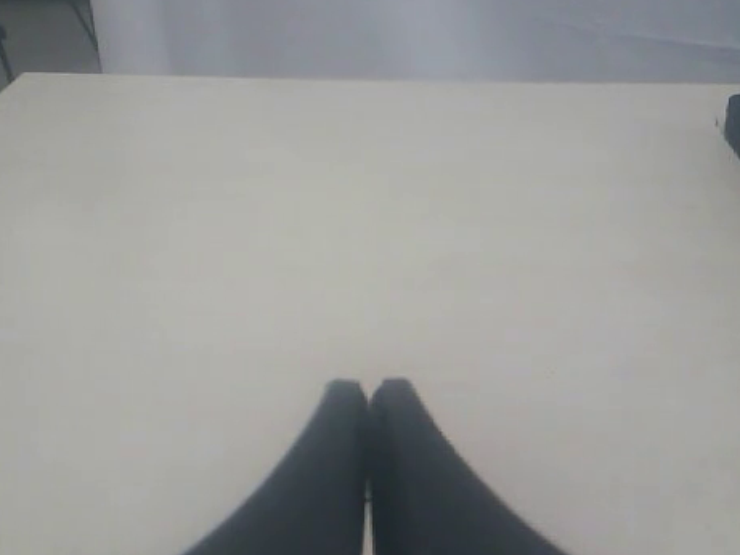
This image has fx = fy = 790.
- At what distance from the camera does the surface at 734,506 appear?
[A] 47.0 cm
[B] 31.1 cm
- [B]
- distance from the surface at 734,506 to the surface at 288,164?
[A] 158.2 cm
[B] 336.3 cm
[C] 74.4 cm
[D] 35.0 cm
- [D]
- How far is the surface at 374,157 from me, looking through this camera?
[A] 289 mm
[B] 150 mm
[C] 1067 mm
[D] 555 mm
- [D]
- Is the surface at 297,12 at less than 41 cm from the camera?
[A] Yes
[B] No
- [B]
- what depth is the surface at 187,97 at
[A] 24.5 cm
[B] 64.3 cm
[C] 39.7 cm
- [B]
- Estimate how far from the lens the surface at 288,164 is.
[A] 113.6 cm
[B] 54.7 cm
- [B]
